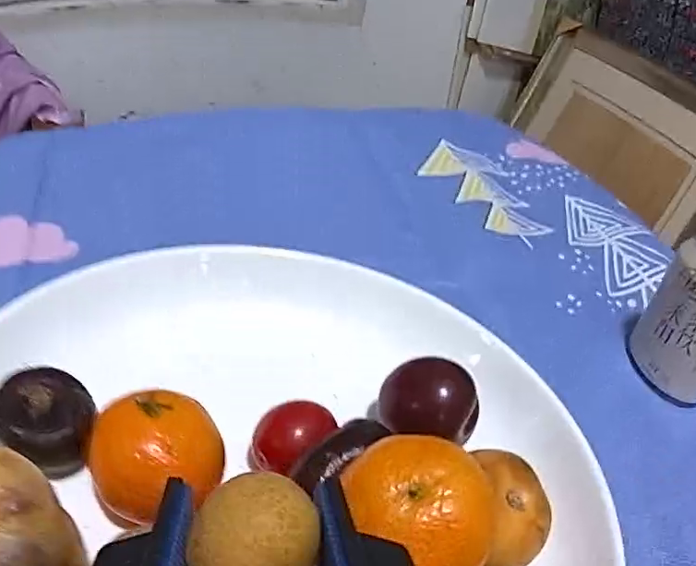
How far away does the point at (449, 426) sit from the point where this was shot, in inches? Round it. It's about 8 in away.
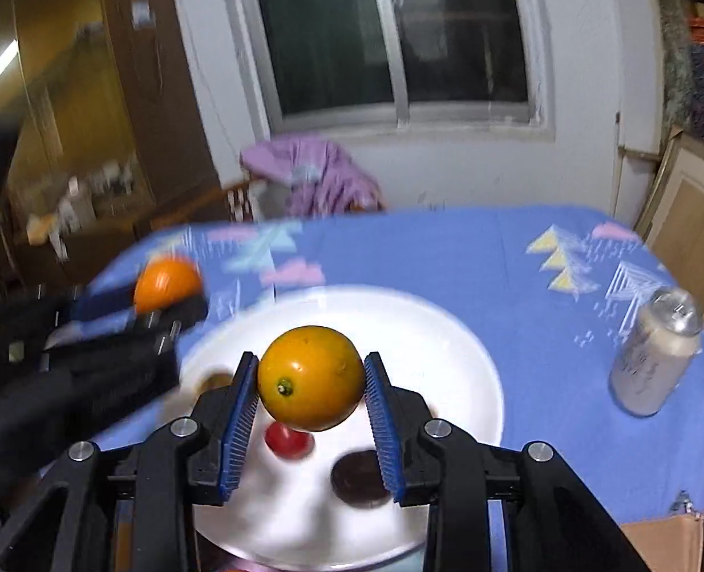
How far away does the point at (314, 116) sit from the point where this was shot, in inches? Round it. It's about 53 in away.
